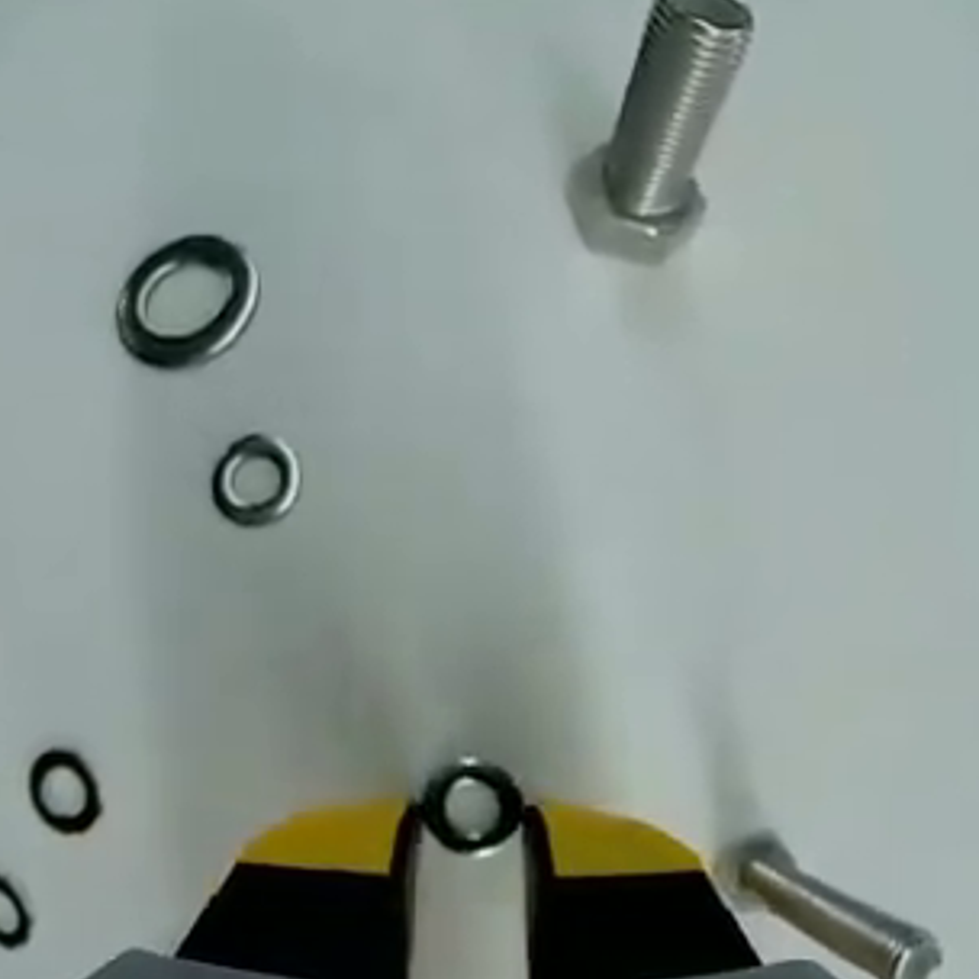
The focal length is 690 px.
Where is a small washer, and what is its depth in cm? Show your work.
Location: (256, 481)
Edges: (257, 433), (257, 526)
Size in pixels = 526 - 433 = 93 px
Physical size ≈ 2.0 cm
Distance from the camera = focal length × physical size / size in pixels = 690 × 2.0 / 93 = 14.8 cm
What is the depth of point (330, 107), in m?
0.16
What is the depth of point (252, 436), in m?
0.14
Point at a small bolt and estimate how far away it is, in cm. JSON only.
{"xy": [838, 912], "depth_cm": 8.5}
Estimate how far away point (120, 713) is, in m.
0.13
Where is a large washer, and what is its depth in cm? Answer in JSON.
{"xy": [181, 304], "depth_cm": 14.9}
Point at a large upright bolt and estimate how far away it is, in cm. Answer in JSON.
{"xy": [668, 104], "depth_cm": 11.0}
